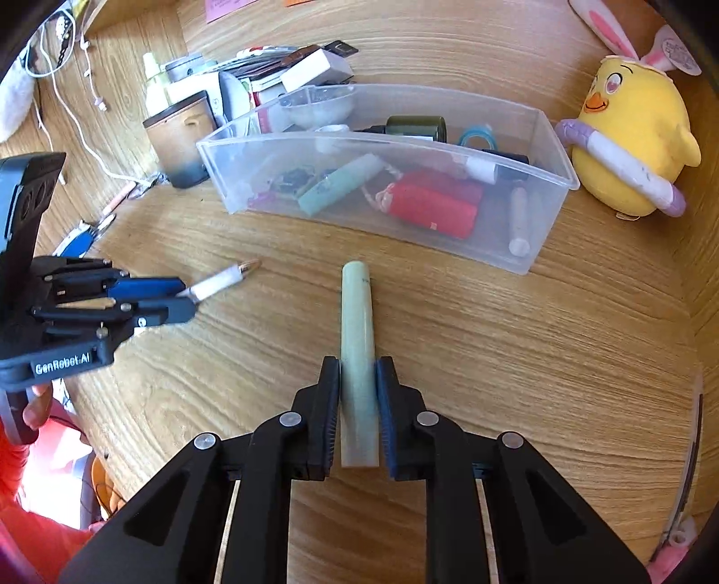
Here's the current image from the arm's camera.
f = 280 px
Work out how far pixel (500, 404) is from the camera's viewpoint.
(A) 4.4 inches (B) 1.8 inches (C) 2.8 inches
A
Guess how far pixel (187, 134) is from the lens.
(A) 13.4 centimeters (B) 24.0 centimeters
B
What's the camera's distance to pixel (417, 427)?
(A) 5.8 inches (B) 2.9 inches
B
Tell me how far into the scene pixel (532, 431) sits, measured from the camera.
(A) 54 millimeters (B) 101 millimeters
B
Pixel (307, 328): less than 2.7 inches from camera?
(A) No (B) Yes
A
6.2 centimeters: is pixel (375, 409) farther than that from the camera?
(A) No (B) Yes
B
